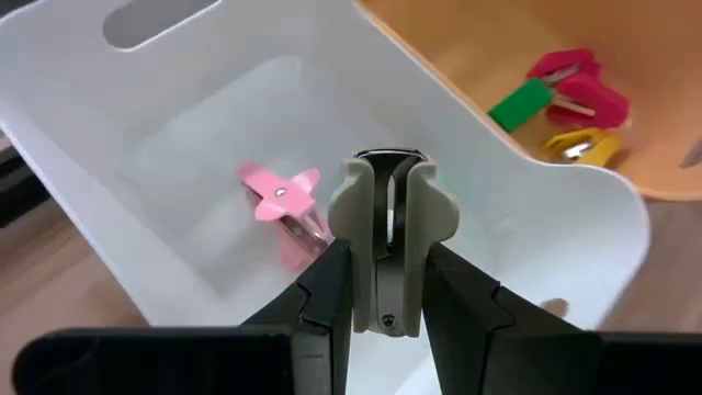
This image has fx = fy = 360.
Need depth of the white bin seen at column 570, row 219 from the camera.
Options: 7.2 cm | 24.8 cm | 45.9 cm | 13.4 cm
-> 13.4 cm
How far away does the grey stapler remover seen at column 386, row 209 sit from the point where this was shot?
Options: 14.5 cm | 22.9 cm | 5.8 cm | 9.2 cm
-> 9.2 cm
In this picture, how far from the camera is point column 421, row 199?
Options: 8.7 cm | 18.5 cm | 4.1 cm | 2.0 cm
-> 8.7 cm
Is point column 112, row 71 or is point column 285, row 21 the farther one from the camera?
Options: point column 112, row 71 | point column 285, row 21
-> point column 285, row 21
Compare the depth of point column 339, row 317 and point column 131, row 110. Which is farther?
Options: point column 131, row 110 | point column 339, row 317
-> point column 131, row 110
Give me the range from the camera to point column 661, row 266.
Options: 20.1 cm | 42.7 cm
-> 20.1 cm
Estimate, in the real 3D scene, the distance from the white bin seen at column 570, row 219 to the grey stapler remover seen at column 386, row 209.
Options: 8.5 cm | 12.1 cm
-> 8.5 cm
